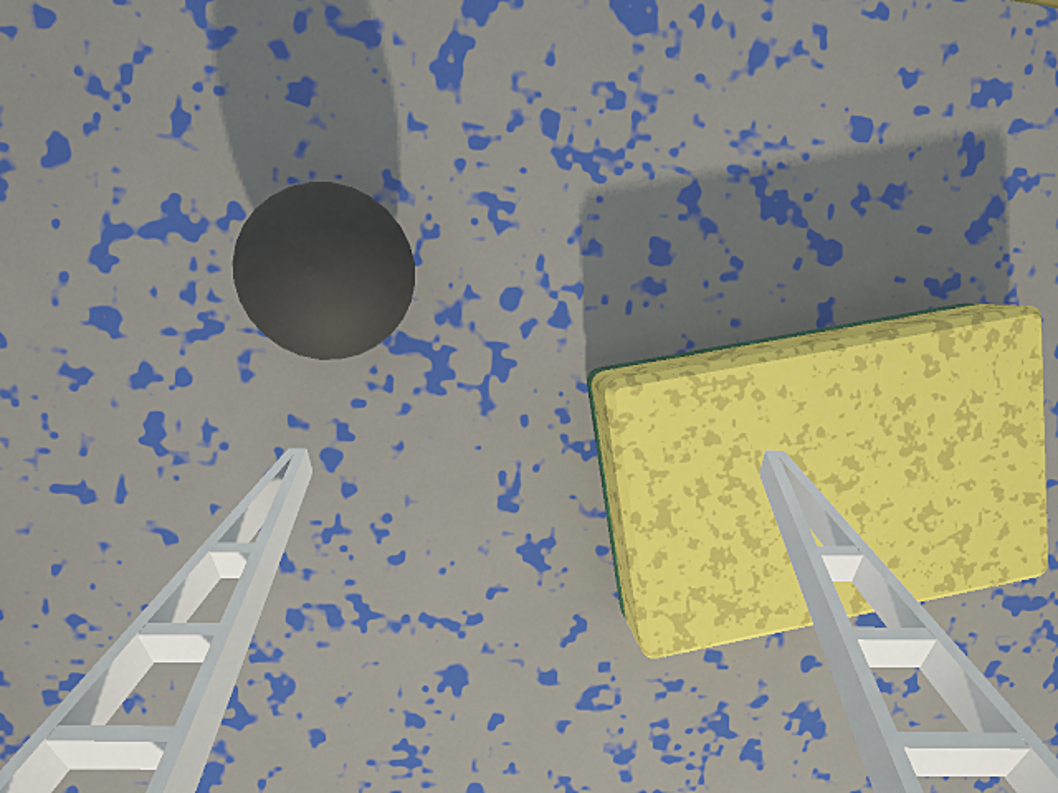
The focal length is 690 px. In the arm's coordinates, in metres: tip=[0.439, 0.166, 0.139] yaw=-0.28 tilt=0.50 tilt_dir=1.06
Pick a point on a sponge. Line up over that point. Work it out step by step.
Sponge: at (862, 428)
Going straight down, the gripper lands at: (503, 395)
Gap right in the image ≈ 0.088 m
Gap up in the image ≈ -0.006 m
Image right, in the arm's axes = (cos(yaw), sin(yaw)) = (cos(-0.28), sin(-0.28)) = (0.961, -0.276)
Image up, in the arm's axes = (-sin(yaw), cos(yaw)) = (0.276, 0.961)
Move = gap right * image right + gap up * image up = 0.088 * (0.961, -0.276) + (-0.006) * (0.276, 0.961) = (0.083, -0.030) m
Goal = tip + move = (0.439, 0.166) + (0.083, -0.030) = (0.522, 0.136) m
Length of the move = sqrt(0.083^2 + (-0.030)^2) = 0.088 m
Lined up to begin with (within 0.02 m)? 0.088 >= 0.02, so no
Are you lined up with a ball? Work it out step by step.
Ball: at (324, 270)
Going straight down, the gripper lands at: (503, 395)
Gap right in the image ≈ -0.039 m
Gap up in the image ≈ 0.033 m
Image right, in the arm's axes = (cos(yaw), sin(yaw)) = (cos(-0.28), sin(-0.28)) = (0.961, -0.276)
Image up, in the arm's axes = (-sin(yaw), cos(yaw)) = (0.276, 0.961)
Move = gap right * image right + gap up * image up = -0.039 * (0.961, -0.276) + 0.033 * (0.276, 0.961) = (-0.028, 0.042) m
Goal = tip + move = (0.439, 0.166) + (-0.028, 0.042) = (0.411, 0.208) m
Length of the move = sqrt((-0.028)^2 + 0.042^2) = 0.050 m
Lined up (within 0.02 m)? 0.050 >= 0.02, so no
